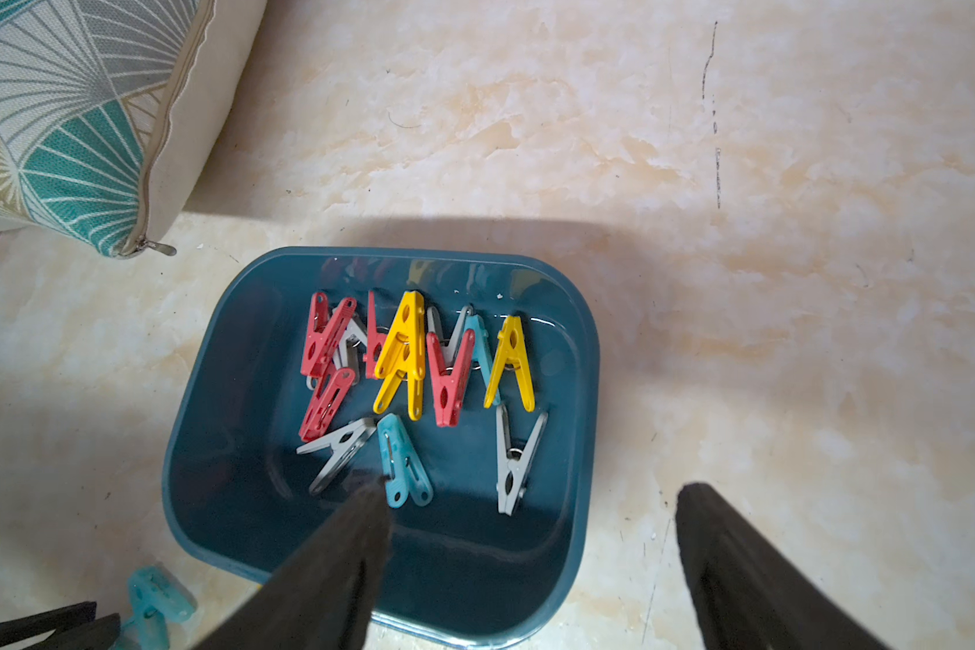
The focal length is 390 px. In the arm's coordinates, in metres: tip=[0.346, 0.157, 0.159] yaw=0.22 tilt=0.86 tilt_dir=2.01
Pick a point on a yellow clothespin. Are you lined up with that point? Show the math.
Yellow clothespin: at (509, 340)
Going straight down, the gripper lands at: (572, 494)
Error right in the image ~ -0.045 m
Error up in the image ~ 0.079 m
Image right, in the arm's axes = (cos(yaw), sin(yaw)) = (cos(0.22), sin(0.22)) = (0.976, 0.218)
Image up, in the arm's axes = (-sin(yaw), cos(yaw)) = (-0.218, 0.976)
Move = error right * image right + error up * image up = -0.045 * (0.976, 0.218) + 0.079 * (-0.218, 0.976) = (-0.061, 0.067) m
Goal = tip + move = (0.346, 0.157) + (-0.061, 0.067) = (0.285, 0.224) m
Distance to move = sqrt((-0.061)**2 + 0.067**2) = 0.091 m
Lined up (within 0.02 m)? 0.091 >= 0.02, so no
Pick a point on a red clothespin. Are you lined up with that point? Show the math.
Red clothespin: at (335, 382)
Going straight down, the gripper lands at: (572, 494)
Error right in the image ~ -0.166 m
Error up in the image ~ 0.057 m
Image right, in the arm's axes = (cos(yaw), sin(yaw)) = (cos(0.22), sin(0.22)) = (0.976, 0.218)
Image up, in the arm's axes = (-sin(yaw), cos(yaw)) = (-0.218, 0.976)
Move = error right * image right + error up * image up = -0.166 * (0.976, 0.218) + 0.057 * (-0.218, 0.976) = (-0.174, 0.019) m
Goal = tip + move = (0.346, 0.157) + (-0.174, 0.019) = (0.172, 0.176) m
Distance to move = sqrt((-0.174)**2 + 0.019**2) = 0.175 m
Lined up (within 0.02 m)? 0.175 >= 0.02, so no
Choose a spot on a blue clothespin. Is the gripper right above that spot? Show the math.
Blue clothespin: at (405, 473)
Going straight down, the gripper lands at: (572, 494)
Error right in the image ~ -0.110 m
Error up in the image ~ 0.004 m
Image right, in the arm's axes = (cos(yaw), sin(yaw)) = (cos(0.22), sin(0.22)) = (0.976, 0.218)
Image up, in the arm's axes = (-sin(yaw), cos(yaw)) = (-0.218, 0.976)
Move = error right * image right + error up * image up = -0.110 * (0.976, 0.218) + 0.004 * (-0.218, 0.976) = (-0.108, -0.020) m
Goal = tip + move = (0.346, 0.157) + (-0.108, -0.020) = (0.238, 0.137) m
Distance to move = sqrt((-0.108)**2 + (-0.020)**2) = 0.110 m
Lined up (within 0.02 m)? 0.110 >= 0.02, so no
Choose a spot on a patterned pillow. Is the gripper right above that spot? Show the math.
Patterned pillow: at (75, 20)
Going straight down, the gripper lands at: (572, 494)
Error right in the image ~ -0.309 m
Error up in the image ~ 0.260 m
Image right, in the arm's axes = (cos(yaw), sin(yaw)) = (cos(0.22), sin(0.22)) = (0.976, 0.218)
Image up, in the arm's axes = (-sin(yaw), cos(yaw)) = (-0.218, 0.976)
Move = error right * image right + error up * image up = -0.309 * (0.976, 0.218) + 0.260 * (-0.218, 0.976) = (-0.358, 0.186) m
Goal = tip + move = (0.346, 0.157) + (-0.358, 0.186) = (-0.012, 0.343) m
Distance to move = sqrt((-0.358)**2 + 0.186**2) = 0.403 m
Lined up (within 0.02 m)? 0.403 >= 0.02, so no
